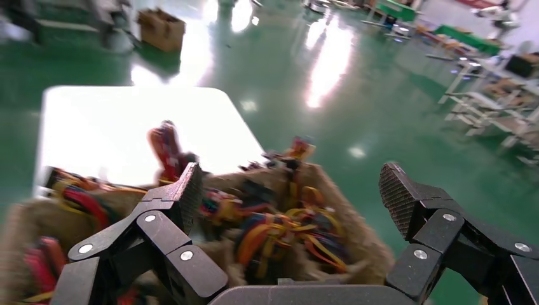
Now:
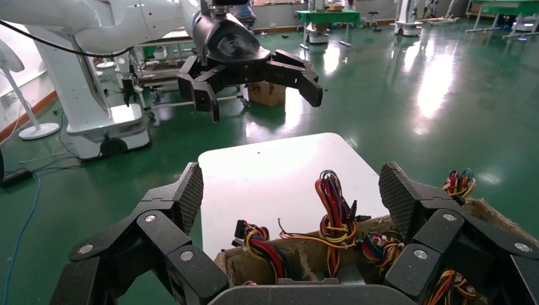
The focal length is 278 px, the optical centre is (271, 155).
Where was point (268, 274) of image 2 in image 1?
[87, 228]
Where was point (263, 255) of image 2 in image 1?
[82, 207]
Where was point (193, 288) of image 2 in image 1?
on the gripper
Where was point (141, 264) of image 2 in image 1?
on the gripper
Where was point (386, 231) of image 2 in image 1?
[227, 188]
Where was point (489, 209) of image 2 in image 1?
[321, 174]
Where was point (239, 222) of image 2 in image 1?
[49, 169]
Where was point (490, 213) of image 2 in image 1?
[321, 177]
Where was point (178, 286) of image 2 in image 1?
on the gripper
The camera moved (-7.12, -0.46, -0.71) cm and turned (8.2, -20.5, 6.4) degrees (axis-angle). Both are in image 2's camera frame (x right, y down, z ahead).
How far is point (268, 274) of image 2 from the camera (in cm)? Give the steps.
Same point in image 1: (87, 228)
Lens distortion: small
With the camera's turn undone = (87, 228) rotated by (-8.2, 20.5, -6.4) degrees = (211, 272)
Parallax in x = 211 - 268 = -57 px
Pixels from centre = 211 - 271 = -60 px
Depth = (focal length × move right - pixels from centre × move ahead) / parallax = (278 × (-7.12) - (-60) × (-0.71)) / (-57) = (-1979.36 - 42.6) / (-57) = -2021.96 / (-57) = 35.5 cm
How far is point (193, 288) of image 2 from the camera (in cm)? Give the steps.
Same point in image 1: it moves with the camera, so can't triangulate
Depth by eye ≈ 7.0 cm
